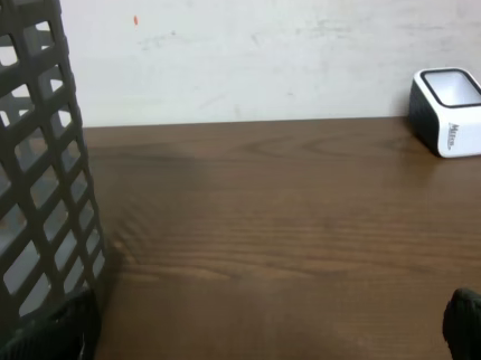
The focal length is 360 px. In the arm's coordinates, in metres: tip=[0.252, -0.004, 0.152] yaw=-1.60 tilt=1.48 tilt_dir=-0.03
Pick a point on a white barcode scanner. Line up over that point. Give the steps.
White barcode scanner: at (454, 112)
Spot straight below the gripper: below the image
Gap right in the image: about 0.230 m
Gap up in the image: about 0.368 m
Image right, in the arm's axes = (cos(yaw), sin(yaw)) = (cos(-1.60), sin(-1.60)) = (-0.029, -1.000)
Image up, in the arm's axes = (-sin(yaw), cos(yaw)) = (1.000, -0.029)
Move = gap right * image right + gap up * image up = 0.230 * (-0.029, -1.000) + 0.368 * (1.000, -0.029) = (0.361, -0.241) m
Target = tip + move = (0.252, -0.004) + (0.361, -0.241) = (0.613, -0.245) m
Length of the move = sqrt(0.361^2 + (-0.241)^2) = 0.434 m
Lined up to begin with (within 0.02 m)? 0.434 >= 0.02, so no
